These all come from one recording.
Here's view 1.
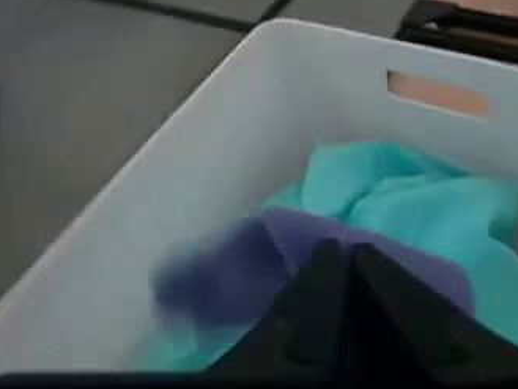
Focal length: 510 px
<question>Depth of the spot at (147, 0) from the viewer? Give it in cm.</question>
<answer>About 232.6 centimetres.</answer>
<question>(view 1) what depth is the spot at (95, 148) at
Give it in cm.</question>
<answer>About 182.5 centimetres.</answer>
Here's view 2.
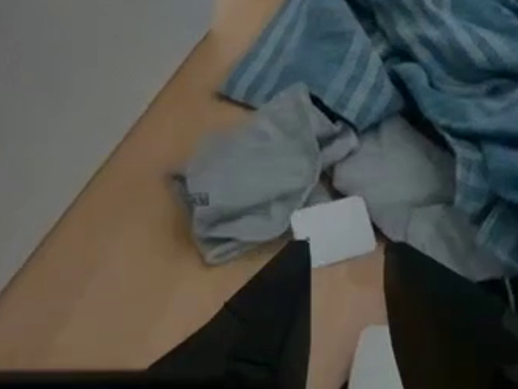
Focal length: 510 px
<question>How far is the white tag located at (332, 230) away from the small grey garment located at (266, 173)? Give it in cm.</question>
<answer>About 5.3 centimetres.</answer>
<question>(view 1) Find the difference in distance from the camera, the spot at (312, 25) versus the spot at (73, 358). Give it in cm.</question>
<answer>About 5.0 centimetres.</answer>
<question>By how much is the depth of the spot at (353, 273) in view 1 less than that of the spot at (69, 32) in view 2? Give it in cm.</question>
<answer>15.5 centimetres.</answer>
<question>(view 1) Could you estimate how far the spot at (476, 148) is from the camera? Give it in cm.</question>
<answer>About 37.7 centimetres.</answer>
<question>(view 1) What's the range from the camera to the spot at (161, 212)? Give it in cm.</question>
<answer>About 36.3 centimetres.</answer>
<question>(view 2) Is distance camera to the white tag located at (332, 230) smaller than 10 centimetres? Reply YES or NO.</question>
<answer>NO.</answer>
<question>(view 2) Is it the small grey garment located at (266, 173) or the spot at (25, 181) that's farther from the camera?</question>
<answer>The small grey garment located at (266, 173).</answer>
